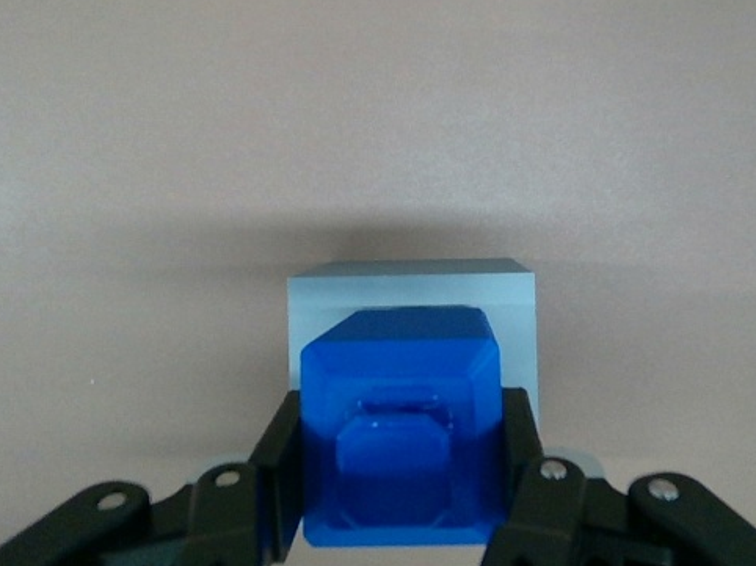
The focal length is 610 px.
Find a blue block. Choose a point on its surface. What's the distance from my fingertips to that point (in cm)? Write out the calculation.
Where the fingertips would meet: at (411, 404), depth ≈ 15.5 cm
Blue block: at (402, 383), depth ≈ 13.1 cm
Forward = object depth − fingertip depth = 13.1 − 15.5 = -2.4 cm
Right of the fingertips ≈ 0.0 cm
Down from the fingertips ≈ -1.3 cm
Total distance = √(forward² + right² + down²) = √((-2.4)² + 0.0² + (-1.3)²) = 2.7 cm
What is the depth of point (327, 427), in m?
0.131
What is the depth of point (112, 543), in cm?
9.6
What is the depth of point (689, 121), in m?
0.301
